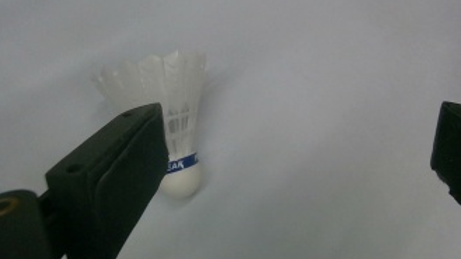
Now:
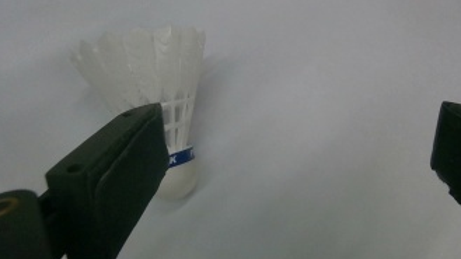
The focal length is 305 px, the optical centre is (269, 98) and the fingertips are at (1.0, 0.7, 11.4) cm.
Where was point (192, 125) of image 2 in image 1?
[196, 133]
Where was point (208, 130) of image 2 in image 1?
[209, 137]
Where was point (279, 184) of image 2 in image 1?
[273, 183]
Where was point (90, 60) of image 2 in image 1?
[110, 82]
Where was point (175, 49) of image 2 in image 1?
[181, 71]
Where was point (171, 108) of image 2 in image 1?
[178, 120]
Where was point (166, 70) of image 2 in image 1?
[173, 89]
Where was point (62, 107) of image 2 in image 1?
[81, 119]
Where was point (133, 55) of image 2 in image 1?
[147, 77]
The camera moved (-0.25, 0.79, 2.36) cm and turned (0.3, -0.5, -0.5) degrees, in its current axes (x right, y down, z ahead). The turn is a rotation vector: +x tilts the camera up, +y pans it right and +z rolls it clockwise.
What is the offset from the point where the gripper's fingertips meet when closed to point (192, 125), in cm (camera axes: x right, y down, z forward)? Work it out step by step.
In image 1: (196, 133)
Lens distortion: small
With the camera's turn undone = (196, 133) rotated by (-0.3, 0.5, 0.5) degrees = (198, 134)
Disparity in y = 134 - 125 = 9 px, too small to triangulate
Estimated depth: about 17.7 cm
Right of the camera = (x - centre x) * depth / focal length = (192 - 269) * 17.7 / 305 = -4.5 cm
Down from the camera = (y - centre y) * depth / focal length = (125 - 98) * 17.7 / 305 = 1.6 cm
Offset = (right, down, depth) - fingertips = (-4.5, 1.6, 17.7) - (1.0, 0.7, 11.4) = (-5.5, 0.9, 6.3) cm
Between the fingers? no
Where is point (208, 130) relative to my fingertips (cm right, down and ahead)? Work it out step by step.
In image 1: (209, 137)
Lens distortion: small
With the camera's turn undone = (209, 137) rotated by (-0.3, 0.5, 0.5) degrees = (211, 138)
Disparity in y = 138 - 130 = 8 px, too small to triangulate
Estimated depth: about 17.8 cm
Right of the camera = (x - centre x) * depth / focal length = (208 - 269) * 17.8 / 305 = -3.6 cm
Down from the camera = (y - centre y) * depth / focal length = (130 - 98) * 17.8 / 305 = 1.9 cm
Offset = (right, down, depth) - fingertips = (-3.6, 1.9, 17.8) - (1.0, 0.7, 11.4) = (-4.6, 1.2, 6.4) cm
Between the fingers? no
